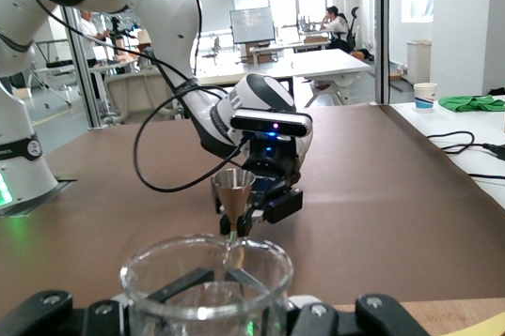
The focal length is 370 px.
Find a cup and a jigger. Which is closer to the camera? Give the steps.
Cup: at (209, 312), depth ≈ 11.1 cm
Jigger: at (231, 183), depth ≈ 45.5 cm
Comparison: 11.1 < 45.5
Answer: cup
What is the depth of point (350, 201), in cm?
68.8
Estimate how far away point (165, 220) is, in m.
0.699
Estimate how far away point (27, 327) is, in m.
0.092
